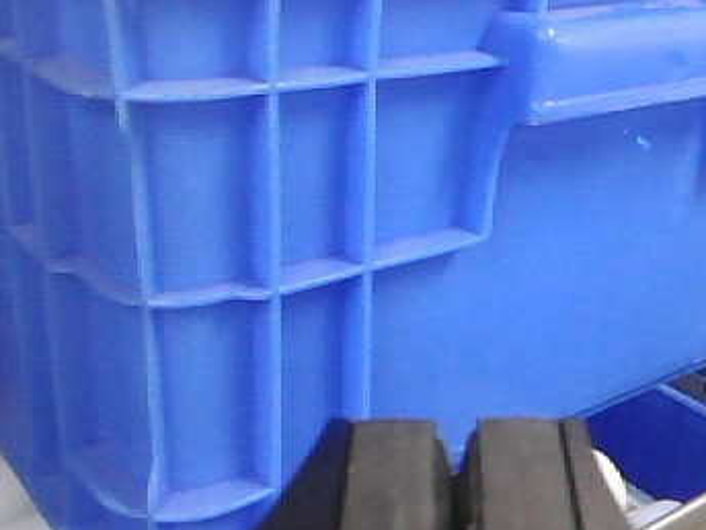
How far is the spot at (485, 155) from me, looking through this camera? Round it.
11 inches
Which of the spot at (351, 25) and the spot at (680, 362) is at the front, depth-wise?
the spot at (351, 25)
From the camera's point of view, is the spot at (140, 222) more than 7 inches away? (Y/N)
Y
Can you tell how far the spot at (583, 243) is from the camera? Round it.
12 inches
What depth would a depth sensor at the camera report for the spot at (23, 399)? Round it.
12 inches
